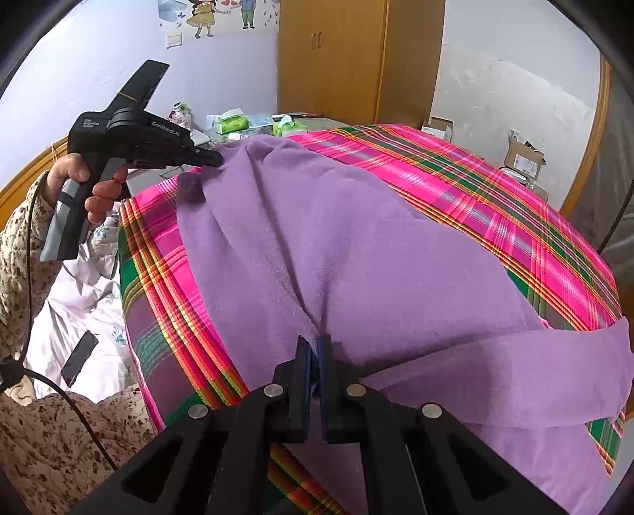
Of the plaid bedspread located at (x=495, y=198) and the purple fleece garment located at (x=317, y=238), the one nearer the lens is the purple fleece garment.
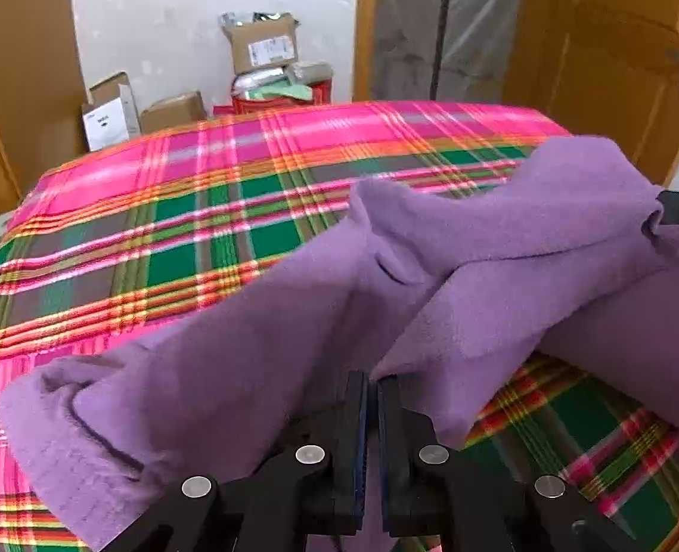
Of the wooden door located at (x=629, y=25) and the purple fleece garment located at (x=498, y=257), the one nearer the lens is the purple fleece garment.
